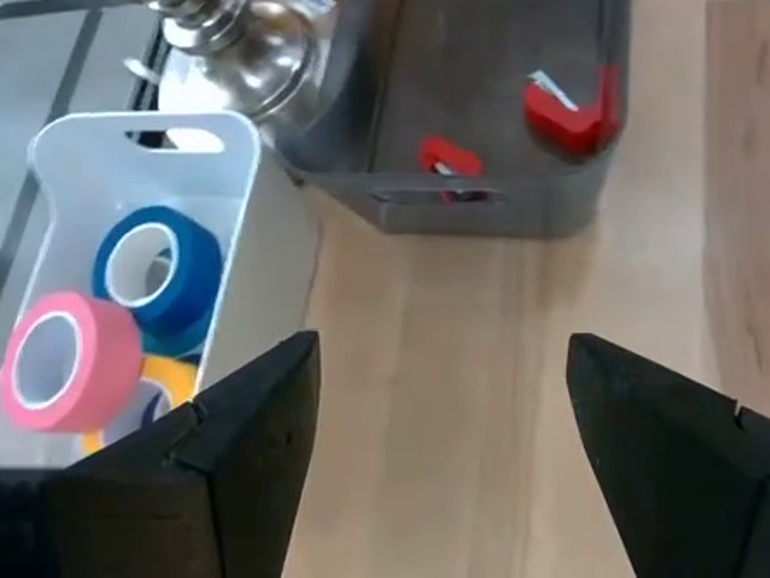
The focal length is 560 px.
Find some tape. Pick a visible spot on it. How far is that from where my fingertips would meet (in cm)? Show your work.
Where the fingertips would meet: pixel (449, 371), depth: about 11.0 cm
Tape: pixel (73, 363), depth: about 24.7 cm
Forward = object depth - fingertip depth = 24.7 - 11.0 = 13.7 cm
Right of the fingertips: about -15.5 cm
Down from the fingertips: about 2.1 cm
Total distance = sqrt(forward^2 + right^2 + down^2) = sqrt(13.7^2 + (-15.5)^2 + 2.1^2) = 20.8 cm
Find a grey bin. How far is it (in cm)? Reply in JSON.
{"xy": [446, 37], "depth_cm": 32.6}
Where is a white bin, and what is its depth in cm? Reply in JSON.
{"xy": [104, 175], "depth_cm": 30.5}
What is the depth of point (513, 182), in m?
0.202
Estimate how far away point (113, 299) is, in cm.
27.2
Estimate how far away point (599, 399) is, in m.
0.092
